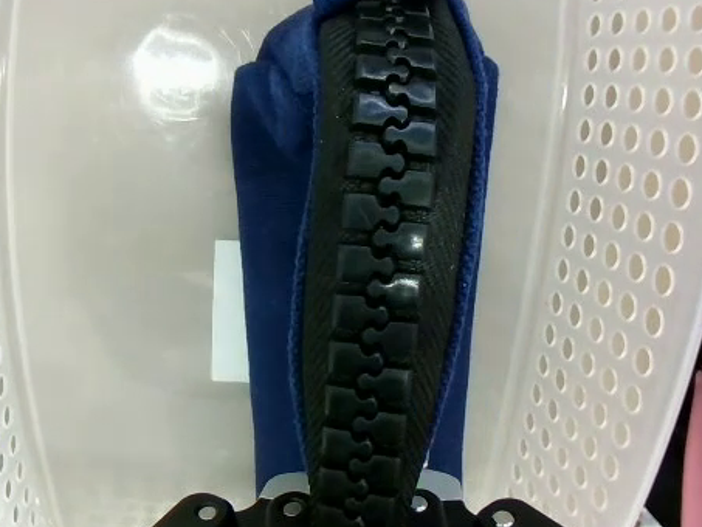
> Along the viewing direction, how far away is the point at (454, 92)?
8 centimetres
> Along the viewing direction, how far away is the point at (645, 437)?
14 centimetres
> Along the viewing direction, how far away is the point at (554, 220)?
18 centimetres
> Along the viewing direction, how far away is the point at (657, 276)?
14 centimetres
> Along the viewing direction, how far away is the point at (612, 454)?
15 centimetres
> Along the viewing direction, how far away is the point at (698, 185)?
13 centimetres
